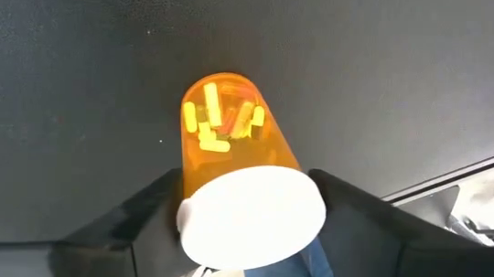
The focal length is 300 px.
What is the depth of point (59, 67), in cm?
11.5
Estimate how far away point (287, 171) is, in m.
0.077
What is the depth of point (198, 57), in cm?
12.1
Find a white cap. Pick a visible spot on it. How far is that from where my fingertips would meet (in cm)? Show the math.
Where the fingertips would meet: pixel (247, 181), depth ≈ 11.0 cm
White cap: pixel (251, 218), depth ≈ 8.1 cm
Forward = object depth − fingertip depth = 8.1 − 11.0 = -2.9 cm
Right of the fingertips ≈ -0.2 cm
Down from the fingertips ≈ 0.5 cm
Straight-line distance = √(forward² + right² + down²) = √((-2.9)² + (-0.2)² + 0.5²) = 2.9 cm
